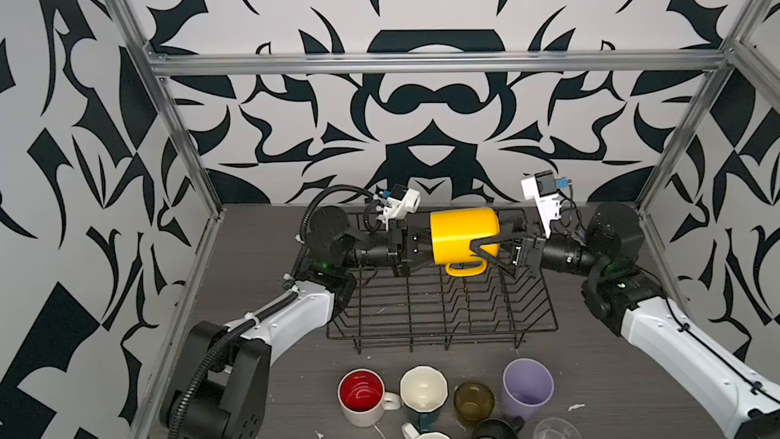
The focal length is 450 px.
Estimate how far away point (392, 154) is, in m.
1.16
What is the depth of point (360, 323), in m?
0.98
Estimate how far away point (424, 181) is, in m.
1.22
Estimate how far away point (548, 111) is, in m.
1.07
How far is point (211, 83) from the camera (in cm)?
100.9
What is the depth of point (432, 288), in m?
1.05
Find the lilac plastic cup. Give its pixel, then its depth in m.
(527, 381), 0.814 m
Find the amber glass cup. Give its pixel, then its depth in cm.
(474, 403), 87.6 cm
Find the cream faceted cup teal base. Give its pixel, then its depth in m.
(424, 392), 0.878 m
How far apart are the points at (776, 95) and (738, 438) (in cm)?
67.0
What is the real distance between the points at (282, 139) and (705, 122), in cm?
99.8
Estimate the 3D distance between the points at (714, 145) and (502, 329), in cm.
62.3
